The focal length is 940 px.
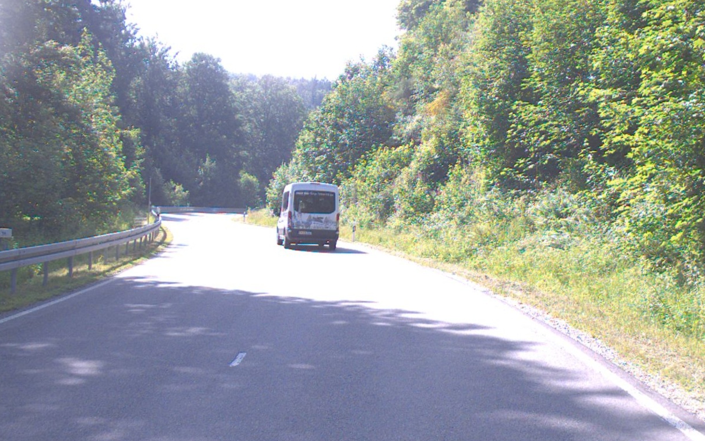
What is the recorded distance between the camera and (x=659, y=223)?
1728cm

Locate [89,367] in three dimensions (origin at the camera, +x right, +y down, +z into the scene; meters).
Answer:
(-2.56, 1.37, 9.48)

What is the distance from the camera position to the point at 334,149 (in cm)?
7675

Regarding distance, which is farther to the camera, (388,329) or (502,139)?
(502,139)

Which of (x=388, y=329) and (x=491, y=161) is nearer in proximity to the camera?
(x=388, y=329)

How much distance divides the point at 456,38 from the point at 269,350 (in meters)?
67.4

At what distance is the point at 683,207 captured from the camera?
19.1 meters

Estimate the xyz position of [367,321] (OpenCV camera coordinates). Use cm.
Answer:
(22, 134, 1321)

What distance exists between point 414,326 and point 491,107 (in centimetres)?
2602

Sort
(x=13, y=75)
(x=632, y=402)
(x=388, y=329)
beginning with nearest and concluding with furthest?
(x=632, y=402), (x=388, y=329), (x=13, y=75)

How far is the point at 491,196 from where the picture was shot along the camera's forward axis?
3699 cm

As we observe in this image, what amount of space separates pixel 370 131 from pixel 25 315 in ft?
205

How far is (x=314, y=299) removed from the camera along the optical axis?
16414 mm

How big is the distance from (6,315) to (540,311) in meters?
8.05

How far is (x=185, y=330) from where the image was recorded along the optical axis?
41.0 ft

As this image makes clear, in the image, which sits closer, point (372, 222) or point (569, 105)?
point (569, 105)

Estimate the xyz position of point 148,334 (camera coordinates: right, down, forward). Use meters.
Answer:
(-2.51, 1.35, 11.94)

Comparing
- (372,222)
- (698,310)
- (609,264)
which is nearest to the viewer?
(698,310)

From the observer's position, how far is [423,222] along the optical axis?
4156cm

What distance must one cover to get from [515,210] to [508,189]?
12.5ft

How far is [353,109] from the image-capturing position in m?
74.8

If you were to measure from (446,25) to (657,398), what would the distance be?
226ft

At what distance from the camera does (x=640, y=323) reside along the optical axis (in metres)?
13.0
